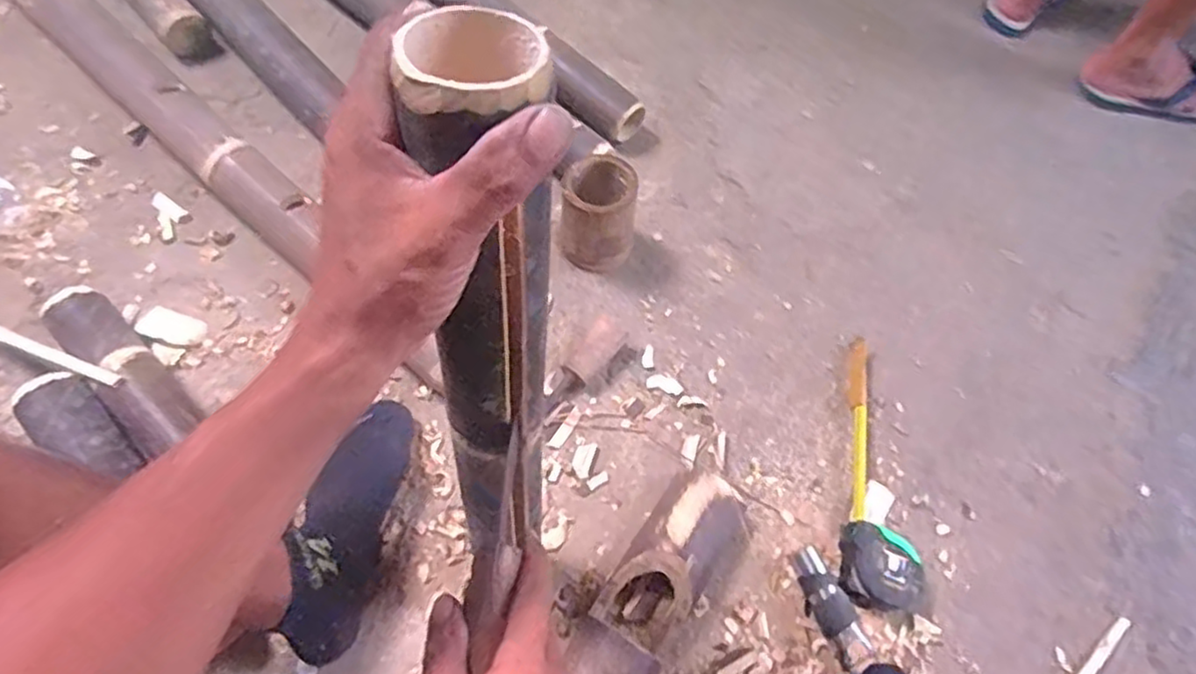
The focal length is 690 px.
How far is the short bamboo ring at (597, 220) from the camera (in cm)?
82.9
